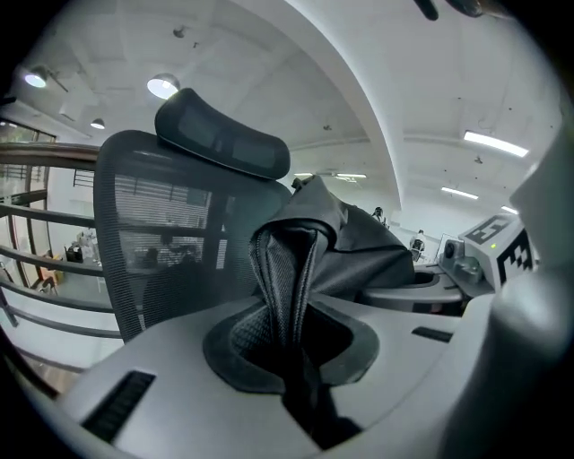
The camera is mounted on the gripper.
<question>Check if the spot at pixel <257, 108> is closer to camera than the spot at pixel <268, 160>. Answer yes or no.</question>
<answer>no</answer>
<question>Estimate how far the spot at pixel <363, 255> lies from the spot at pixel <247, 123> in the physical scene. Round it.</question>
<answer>484 cm</answer>
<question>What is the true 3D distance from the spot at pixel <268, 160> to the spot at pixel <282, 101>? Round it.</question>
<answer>345 cm</answer>
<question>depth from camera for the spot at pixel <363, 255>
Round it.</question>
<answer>14 cm</answer>
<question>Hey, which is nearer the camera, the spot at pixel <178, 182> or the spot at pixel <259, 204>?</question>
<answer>the spot at pixel <178, 182></answer>
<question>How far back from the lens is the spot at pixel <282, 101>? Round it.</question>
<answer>249 cm</answer>
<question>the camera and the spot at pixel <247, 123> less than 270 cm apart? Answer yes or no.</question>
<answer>no</answer>
